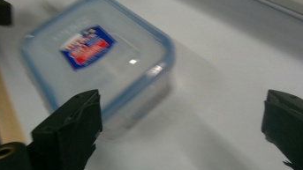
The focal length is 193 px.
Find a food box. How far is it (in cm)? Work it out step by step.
Position in the image: (97, 57)
Edges: (47, 103), (155, 28)
Size in pixels = √((155 - 47)² + (103 - 28)²) = 131 px
Actual size ≈ 9.5 cm
Depth = focal length · actual size / size in pixels = 193 · 9.5 / 131 = 14.0 cm
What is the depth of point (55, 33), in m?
0.16
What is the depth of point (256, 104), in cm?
15.4
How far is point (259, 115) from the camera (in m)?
0.15
